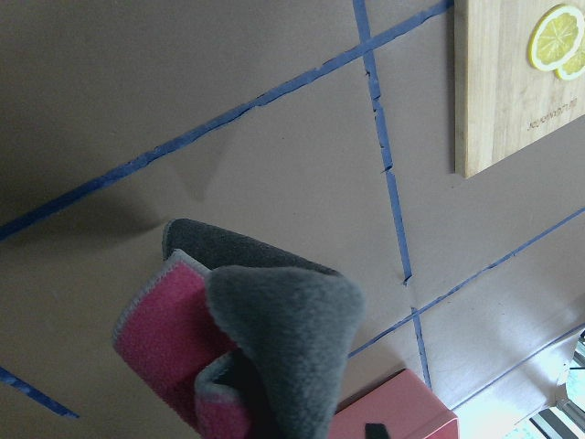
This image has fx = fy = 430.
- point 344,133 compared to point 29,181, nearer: Point 29,181
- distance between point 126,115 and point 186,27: 0.071 metres
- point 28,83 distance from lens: 0.257 metres
